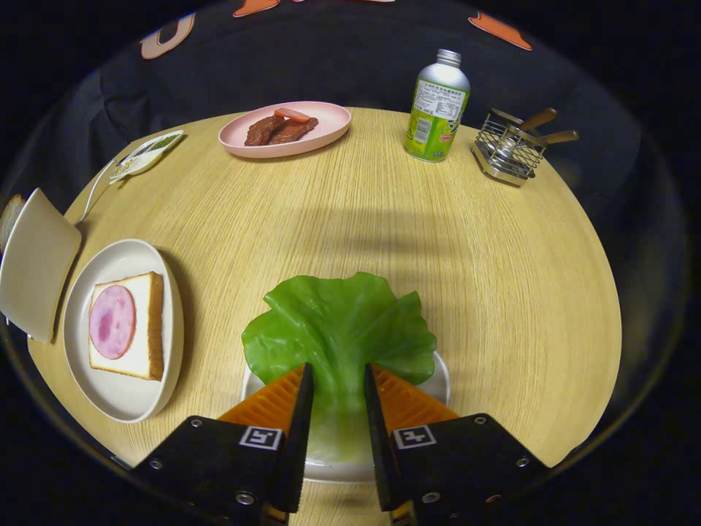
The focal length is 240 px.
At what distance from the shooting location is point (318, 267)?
0.678 feet

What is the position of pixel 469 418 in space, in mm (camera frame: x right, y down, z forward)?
(48, 68, 65)

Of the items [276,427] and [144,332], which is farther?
[144,332]

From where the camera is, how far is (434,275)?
20.7cm

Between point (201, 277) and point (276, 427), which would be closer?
point (276, 427)

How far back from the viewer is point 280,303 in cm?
15.1

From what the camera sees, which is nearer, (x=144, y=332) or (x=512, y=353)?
(x=144, y=332)

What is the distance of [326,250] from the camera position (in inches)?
8.52

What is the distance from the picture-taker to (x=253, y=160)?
0.290 m

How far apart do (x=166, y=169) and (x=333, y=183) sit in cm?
29.7

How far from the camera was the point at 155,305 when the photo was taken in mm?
147

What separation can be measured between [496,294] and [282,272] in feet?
0.661

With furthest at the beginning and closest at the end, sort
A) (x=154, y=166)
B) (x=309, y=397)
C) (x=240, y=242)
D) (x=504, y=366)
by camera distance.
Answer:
(x=154, y=166) > (x=240, y=242) > (x=504, y=366) > (x=309, y=397)

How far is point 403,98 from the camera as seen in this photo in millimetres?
414

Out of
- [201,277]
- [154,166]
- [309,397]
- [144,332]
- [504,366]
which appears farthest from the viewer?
[154,166]

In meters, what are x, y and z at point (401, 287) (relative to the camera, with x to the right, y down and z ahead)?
(0.044, 0.024, 0.200)

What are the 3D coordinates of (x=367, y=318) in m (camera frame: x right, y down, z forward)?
(0.012, 0.041, 0.154)

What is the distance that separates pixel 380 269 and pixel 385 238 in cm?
4.0

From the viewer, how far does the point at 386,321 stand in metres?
0.153

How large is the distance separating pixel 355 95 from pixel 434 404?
0.628 meters

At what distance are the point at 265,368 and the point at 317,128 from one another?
39.0 cm

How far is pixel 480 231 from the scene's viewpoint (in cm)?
23.8

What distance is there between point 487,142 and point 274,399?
16.39 inches
